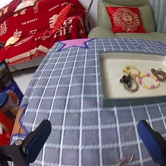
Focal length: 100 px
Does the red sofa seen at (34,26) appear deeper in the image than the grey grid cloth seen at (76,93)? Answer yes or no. yes
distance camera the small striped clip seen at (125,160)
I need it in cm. 14.2 cm, roughly.
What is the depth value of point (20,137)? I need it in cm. I'd say 19.5 cm.
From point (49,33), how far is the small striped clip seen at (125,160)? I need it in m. Around 1.245 m, point to point.
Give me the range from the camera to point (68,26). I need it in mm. 857 mm.
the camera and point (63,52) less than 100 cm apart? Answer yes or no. yes
